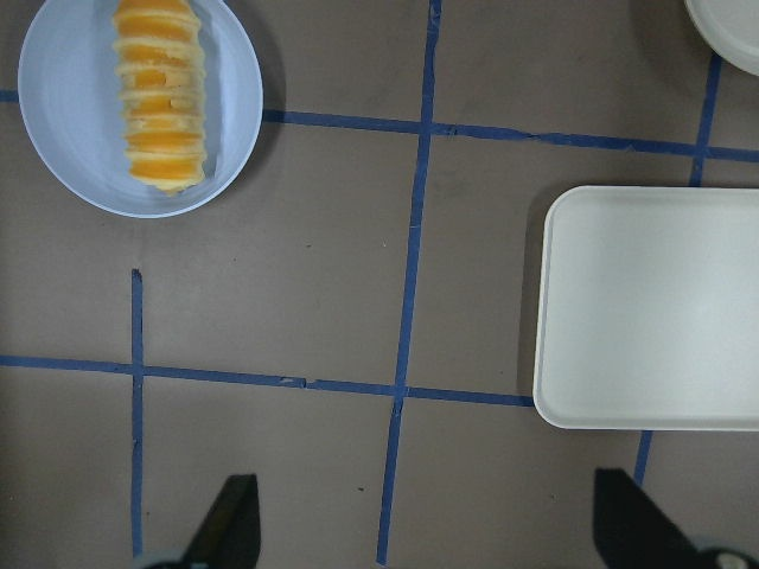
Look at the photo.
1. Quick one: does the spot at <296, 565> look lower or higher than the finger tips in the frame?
lower
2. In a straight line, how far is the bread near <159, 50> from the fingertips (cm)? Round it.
approx. 39 cm
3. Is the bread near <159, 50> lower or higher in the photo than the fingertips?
higher
